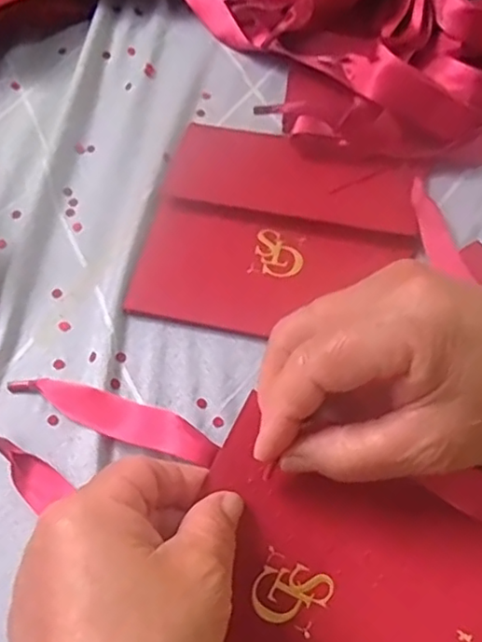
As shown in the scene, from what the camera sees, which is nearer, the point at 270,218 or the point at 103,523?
the point at 103,523

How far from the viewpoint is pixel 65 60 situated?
428 mm

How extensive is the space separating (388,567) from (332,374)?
90mm

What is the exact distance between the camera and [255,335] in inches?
12.34

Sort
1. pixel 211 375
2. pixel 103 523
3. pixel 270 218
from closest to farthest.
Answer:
pixel 103 523
pixel 211 375
pixel 270 218

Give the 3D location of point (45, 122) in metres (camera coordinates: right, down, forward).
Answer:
(-0.120, -0.117, 0.400)

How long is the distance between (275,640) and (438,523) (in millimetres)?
80

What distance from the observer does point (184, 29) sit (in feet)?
1.470

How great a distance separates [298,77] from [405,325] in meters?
0.248

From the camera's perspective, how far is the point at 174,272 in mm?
333

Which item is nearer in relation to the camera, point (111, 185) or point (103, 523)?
point (103, 523)

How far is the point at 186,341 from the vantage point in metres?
0.313

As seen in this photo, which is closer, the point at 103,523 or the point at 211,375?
the point at 103,523

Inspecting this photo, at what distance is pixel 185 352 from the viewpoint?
0.310 meters

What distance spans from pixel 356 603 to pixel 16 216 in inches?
10.79

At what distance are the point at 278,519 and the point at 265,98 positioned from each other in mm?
272

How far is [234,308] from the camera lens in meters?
0.323

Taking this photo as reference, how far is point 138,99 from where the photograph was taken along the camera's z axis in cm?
41.3

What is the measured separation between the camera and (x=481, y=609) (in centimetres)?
22.7

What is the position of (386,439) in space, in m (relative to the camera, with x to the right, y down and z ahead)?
(0.051, 0.042, 0.215)

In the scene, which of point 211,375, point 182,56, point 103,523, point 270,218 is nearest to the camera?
point 103,523

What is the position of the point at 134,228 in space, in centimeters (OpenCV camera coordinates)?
(-5.8, -4.8, 34.8)

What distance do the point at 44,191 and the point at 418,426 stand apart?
0.252 m
